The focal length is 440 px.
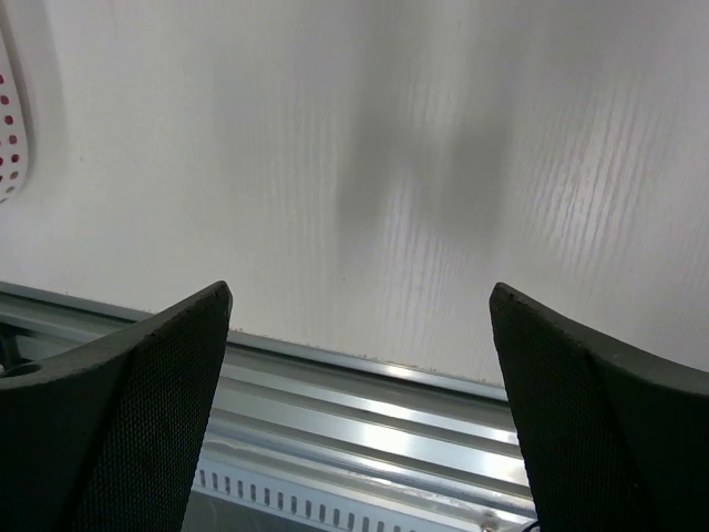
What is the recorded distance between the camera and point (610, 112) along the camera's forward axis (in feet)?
0.622

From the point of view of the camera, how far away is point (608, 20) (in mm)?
180

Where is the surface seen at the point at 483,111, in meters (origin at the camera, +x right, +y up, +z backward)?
(0.058, 0.074, -0.202)

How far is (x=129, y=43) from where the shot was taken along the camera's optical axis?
23.3 cm

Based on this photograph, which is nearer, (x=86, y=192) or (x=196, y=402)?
(x=196, y=402)

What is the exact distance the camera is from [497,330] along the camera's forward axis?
132 millimetres

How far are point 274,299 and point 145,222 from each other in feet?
0.308

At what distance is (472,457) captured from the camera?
26.0 cm

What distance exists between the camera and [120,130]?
0.823ft

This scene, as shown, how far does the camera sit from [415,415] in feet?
0.857

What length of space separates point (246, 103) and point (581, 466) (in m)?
0.217

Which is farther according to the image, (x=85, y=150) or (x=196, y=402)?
(x=85, y=150)

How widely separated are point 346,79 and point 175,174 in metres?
0.114

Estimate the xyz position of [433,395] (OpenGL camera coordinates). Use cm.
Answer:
(4.4, -7.5, -25.8)

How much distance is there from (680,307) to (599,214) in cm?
6.1

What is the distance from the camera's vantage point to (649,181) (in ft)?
0.636

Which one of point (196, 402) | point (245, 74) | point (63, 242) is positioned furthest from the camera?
point (63, 242)

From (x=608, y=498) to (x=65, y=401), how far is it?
95 millimetres

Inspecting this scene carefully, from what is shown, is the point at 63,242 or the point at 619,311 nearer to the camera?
the point at 619,311

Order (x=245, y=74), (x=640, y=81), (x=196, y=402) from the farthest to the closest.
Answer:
(x=245, y=74) → (x=640, y=81) → (x=196, y=402)

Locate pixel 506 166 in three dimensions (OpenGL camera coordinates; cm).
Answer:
(7.0, 4.9, -20.7)

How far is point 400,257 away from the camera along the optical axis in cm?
23.3

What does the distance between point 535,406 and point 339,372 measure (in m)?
0.177
